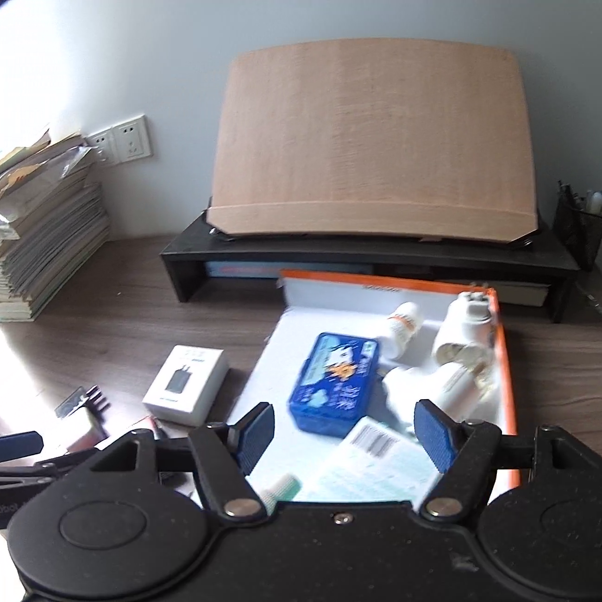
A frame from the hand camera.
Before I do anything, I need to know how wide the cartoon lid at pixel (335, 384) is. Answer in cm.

6cm

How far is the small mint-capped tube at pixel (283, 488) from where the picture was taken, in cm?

21cm

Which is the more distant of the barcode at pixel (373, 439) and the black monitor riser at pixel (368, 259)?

the black monitor riser

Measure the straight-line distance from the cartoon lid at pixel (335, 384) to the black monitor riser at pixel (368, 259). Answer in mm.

139mm

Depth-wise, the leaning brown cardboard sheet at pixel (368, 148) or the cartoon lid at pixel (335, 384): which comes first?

the cartoon lid

